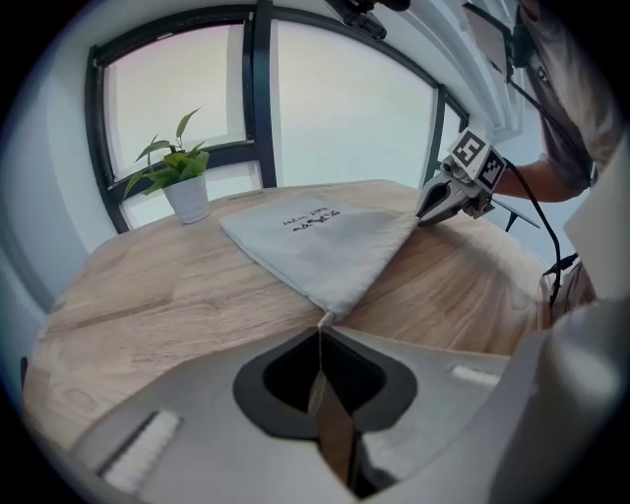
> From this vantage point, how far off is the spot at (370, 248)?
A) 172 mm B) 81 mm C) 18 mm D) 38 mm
A) 172 mm
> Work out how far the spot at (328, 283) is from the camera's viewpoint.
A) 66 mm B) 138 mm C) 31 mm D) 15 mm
B) 138 mm
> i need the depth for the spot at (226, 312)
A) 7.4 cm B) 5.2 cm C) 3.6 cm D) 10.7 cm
D) 10.7 cm
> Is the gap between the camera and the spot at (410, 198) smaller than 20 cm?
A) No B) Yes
A) No
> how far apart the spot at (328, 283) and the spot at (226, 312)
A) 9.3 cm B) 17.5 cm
A) 9.3 cm
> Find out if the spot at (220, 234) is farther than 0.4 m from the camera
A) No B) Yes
A) No
